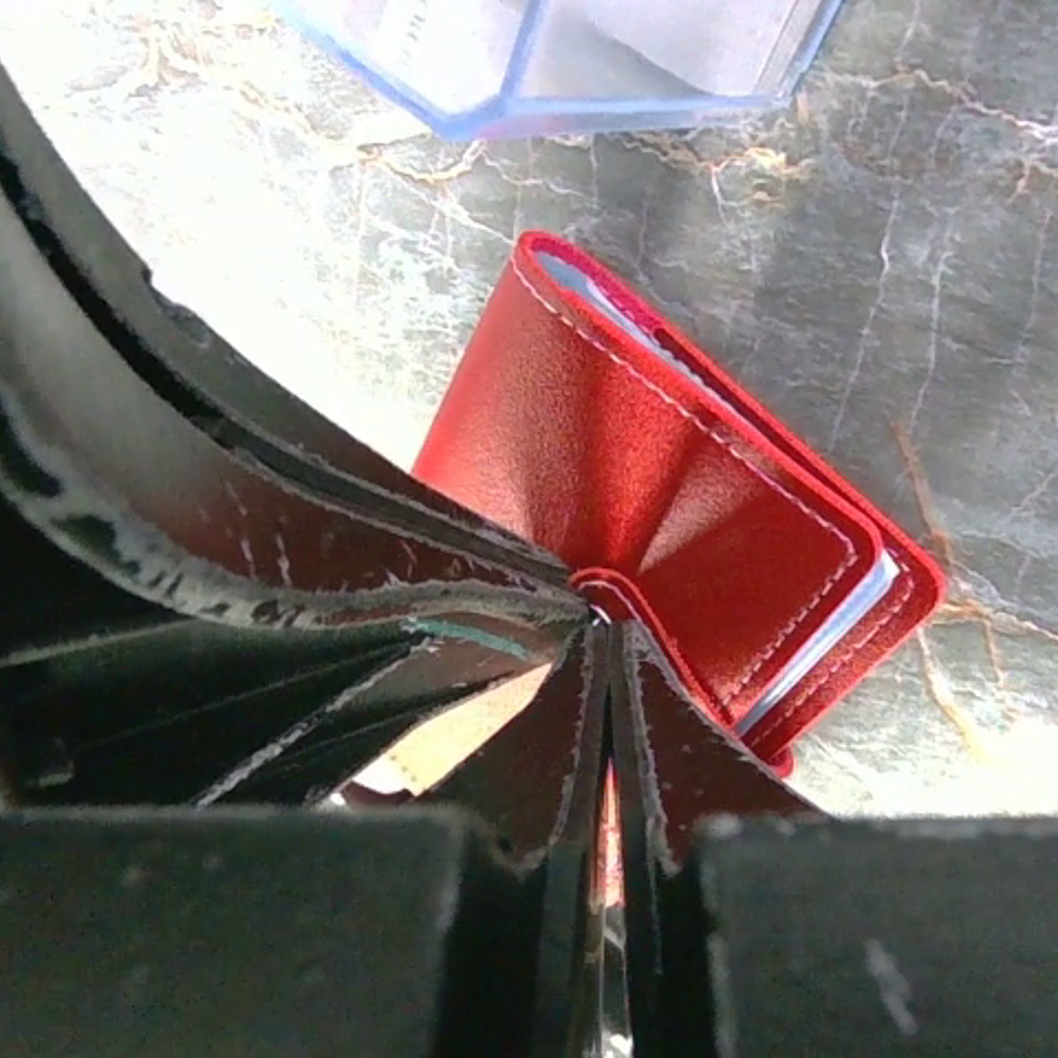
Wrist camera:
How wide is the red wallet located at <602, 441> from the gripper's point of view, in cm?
Something like 3.9 cm.
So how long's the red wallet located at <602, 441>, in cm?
Roughly 8.2 cm.
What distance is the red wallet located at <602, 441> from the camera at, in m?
It's about 0.146 m away.
